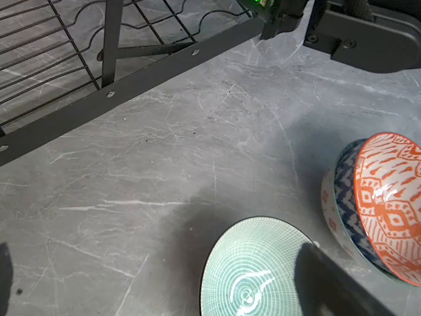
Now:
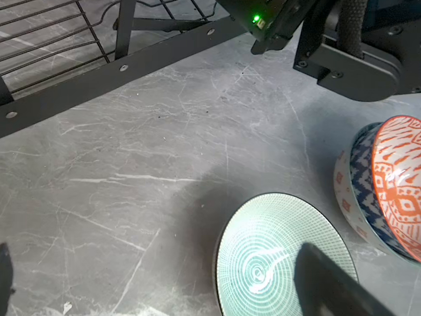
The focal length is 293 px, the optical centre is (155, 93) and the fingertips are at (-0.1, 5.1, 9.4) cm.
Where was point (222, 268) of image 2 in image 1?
[209, 294]
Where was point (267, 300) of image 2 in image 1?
out of view
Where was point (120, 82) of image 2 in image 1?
[108, 108]
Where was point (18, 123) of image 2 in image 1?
[9, 155]
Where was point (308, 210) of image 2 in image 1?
[293, 233]
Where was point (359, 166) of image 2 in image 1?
[343, 186]
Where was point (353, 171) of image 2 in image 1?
[337, 190]
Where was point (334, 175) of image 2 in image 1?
[321, 193]
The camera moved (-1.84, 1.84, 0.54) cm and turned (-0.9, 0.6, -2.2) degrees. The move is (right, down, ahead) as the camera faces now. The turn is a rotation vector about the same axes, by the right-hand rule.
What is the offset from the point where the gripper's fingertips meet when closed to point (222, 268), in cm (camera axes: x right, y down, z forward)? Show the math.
Match in image 1: (209, 294)
Lens distortion: small
With the camera's turn undone = (209, 294) rotated by (0.9, -0.6, 2.2) degrees = (198, 289)
Parallax in x = 198 - 222 = -24 px
Pixels from centre = 198 - 155 = 43 px
Depth = (focal length * move right - pixels from centre * move ahead) / parallax = (293 * (-1.84) - 43 * 0.54) / (-24) = (-539.12 - 23.22) / (-24) = -562.34 / (-24) = 23.4 cm
Right of the camera: about 5.3 cm
Down from the camera: about 13.1 cm
Offset = (right, down, depth) - fingertips = (5.3, 13.1, 23.4) - (-0.1, 5.1, 9.4) = (5.4, 8.0, 14.0) cm
Would closing now pinch that exact spot? no
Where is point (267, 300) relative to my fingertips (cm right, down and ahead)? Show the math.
Match in image 1: out of view, so can't triangulate
Depth: about 24.5 cm
Right of the camera: about 9.4 cm
Down from the camera: about 16.2 cm
Offset = (right, down, depth) - fingertips = (9.4, 16.2, 24.5) - (-0.1, 5.1, 9.4) = (9.5, 11.1, 15.1) cm
Would closing now pinch that exact spot? no
